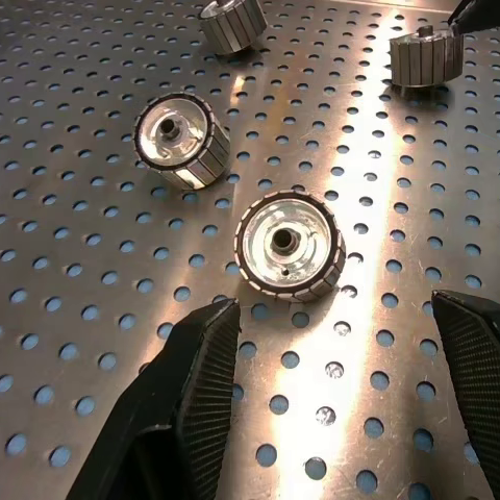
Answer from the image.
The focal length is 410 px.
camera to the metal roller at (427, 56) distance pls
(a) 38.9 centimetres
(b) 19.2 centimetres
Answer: b
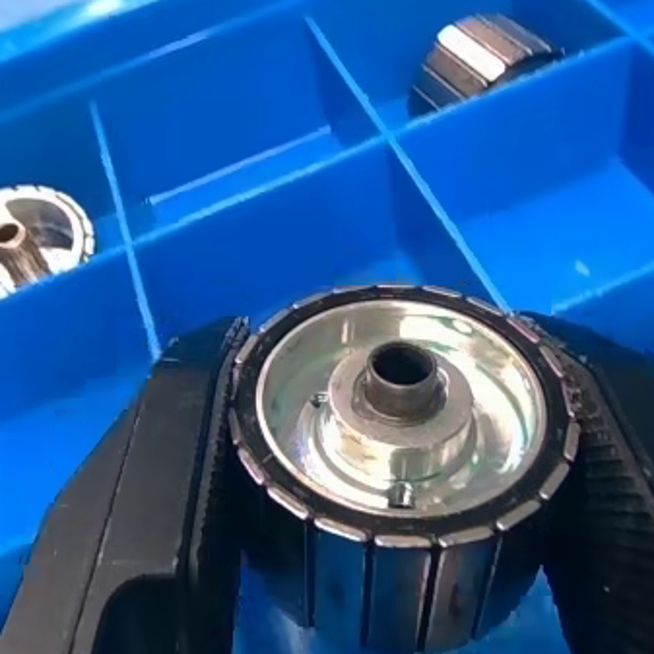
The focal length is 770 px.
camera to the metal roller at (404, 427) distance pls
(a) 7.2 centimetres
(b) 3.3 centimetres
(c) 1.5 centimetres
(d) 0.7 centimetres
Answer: a
